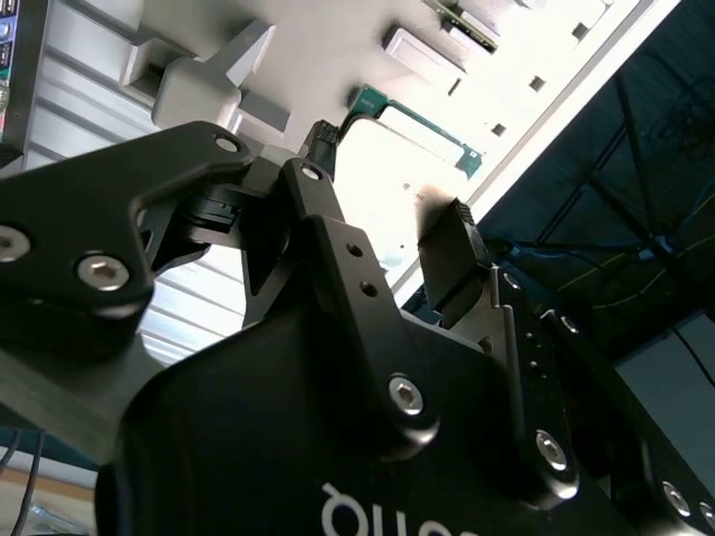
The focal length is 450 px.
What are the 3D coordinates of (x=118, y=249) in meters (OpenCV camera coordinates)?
(-0.036, -0.003, 0.068)

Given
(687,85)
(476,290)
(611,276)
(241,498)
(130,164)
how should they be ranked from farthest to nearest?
(611,276) → (687,85) → (476,290) → (130,164) → (241,498)

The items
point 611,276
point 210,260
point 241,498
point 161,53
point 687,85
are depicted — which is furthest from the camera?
point 611,276

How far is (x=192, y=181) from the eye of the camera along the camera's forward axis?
9.1 centimetres

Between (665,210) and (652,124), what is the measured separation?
0.295m

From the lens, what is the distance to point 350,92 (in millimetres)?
309

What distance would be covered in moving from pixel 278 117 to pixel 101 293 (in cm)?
26.3

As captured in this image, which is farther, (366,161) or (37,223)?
(366,161)

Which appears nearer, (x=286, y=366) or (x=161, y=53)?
(x=286, y=366)

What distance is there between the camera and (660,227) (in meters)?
0.983

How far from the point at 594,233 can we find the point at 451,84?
1.240 metres

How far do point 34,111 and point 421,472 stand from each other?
14.58 inches

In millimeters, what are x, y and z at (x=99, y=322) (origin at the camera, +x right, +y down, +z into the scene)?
(-35, 8, 60)

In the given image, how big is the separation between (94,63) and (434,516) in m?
0.354

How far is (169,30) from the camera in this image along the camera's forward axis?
0.287 metres

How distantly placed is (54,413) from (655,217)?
120.6cm

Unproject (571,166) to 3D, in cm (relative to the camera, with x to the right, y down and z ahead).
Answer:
(59.9, -27.6, 121.8)

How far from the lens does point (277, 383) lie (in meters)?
0.068

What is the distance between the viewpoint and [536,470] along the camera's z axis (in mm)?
71

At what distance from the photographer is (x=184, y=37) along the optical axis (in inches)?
11.36

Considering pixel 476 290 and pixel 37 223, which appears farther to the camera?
pixel 476 290

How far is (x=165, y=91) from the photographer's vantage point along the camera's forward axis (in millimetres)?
175

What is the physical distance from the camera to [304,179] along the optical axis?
0.352 ft
